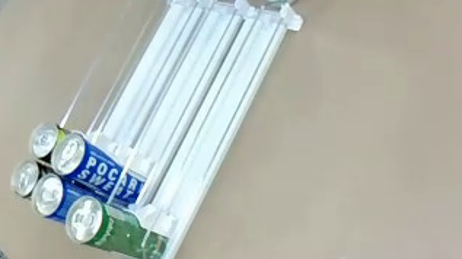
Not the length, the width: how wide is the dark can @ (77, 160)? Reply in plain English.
About 4.8 centimeters across.
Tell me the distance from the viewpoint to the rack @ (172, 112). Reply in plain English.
I'd say 73.6 centimeters.
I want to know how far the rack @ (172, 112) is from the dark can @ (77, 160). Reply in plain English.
Just about 17.9 centimeters.
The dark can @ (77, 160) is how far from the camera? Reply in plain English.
Estimated at 60.1 centimeters.
